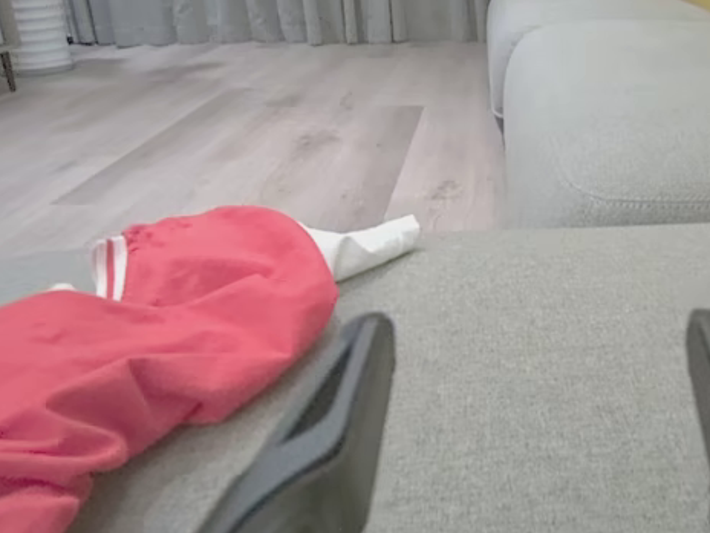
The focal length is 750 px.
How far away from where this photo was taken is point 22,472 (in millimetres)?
240

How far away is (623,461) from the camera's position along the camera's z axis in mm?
248

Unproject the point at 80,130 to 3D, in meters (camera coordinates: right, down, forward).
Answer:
(-0.767, -0.389, 2.385)

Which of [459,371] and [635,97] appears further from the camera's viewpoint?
[635,97]

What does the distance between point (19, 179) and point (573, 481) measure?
196.2 centimetres

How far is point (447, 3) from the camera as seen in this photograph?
3.63 m

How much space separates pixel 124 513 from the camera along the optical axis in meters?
0.27

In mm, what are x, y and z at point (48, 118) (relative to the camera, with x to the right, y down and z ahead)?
(-910, -451, 2548)

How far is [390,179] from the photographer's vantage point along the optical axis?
5.827ft

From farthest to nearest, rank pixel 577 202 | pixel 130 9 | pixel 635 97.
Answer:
pixel 130 9
pixel 635 97
pixel 577 202

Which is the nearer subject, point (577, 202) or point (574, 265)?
point (574, 265)

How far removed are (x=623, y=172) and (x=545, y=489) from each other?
1.582 ft

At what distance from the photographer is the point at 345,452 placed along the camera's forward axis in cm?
8.4

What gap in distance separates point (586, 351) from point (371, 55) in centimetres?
318.4

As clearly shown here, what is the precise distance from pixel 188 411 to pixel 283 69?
9.730ft

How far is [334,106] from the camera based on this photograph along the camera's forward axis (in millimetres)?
2525

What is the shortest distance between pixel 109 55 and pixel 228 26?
57.1cm

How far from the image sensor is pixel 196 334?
12.92 inches

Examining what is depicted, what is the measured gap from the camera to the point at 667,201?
61.7 centimetres

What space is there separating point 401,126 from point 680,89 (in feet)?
4.63

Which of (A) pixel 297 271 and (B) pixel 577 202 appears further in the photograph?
(B) pixel 577 202

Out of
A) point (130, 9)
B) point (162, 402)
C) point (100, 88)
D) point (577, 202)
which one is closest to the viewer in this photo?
point (162, 402)

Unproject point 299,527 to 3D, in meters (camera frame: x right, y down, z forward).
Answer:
(-0.005, 0.026, 0.076)
